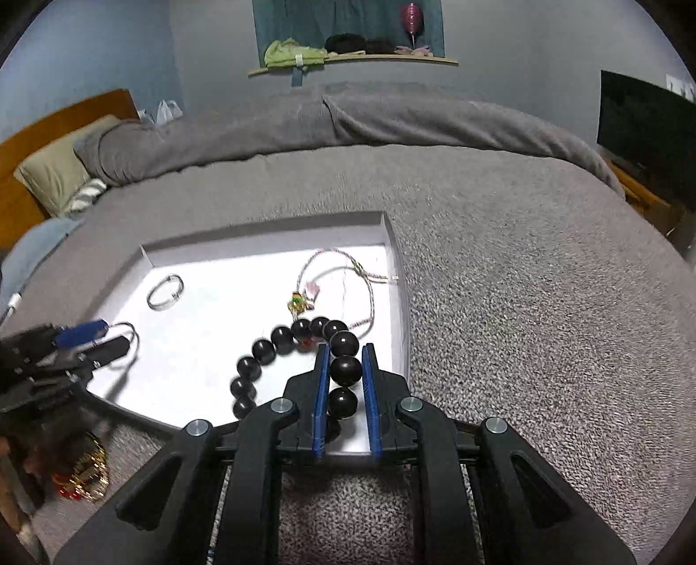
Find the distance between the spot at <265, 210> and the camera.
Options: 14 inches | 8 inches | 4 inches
14 inches

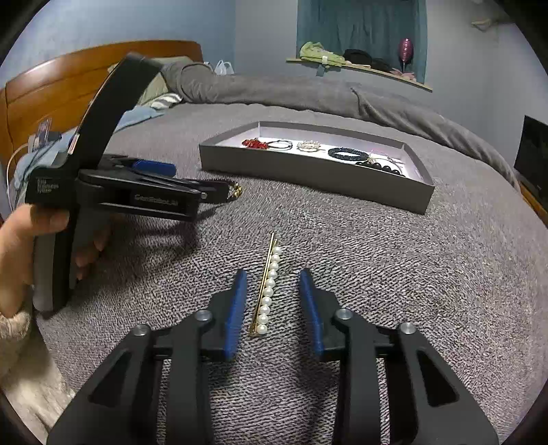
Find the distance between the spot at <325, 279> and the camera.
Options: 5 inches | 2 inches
5 inches

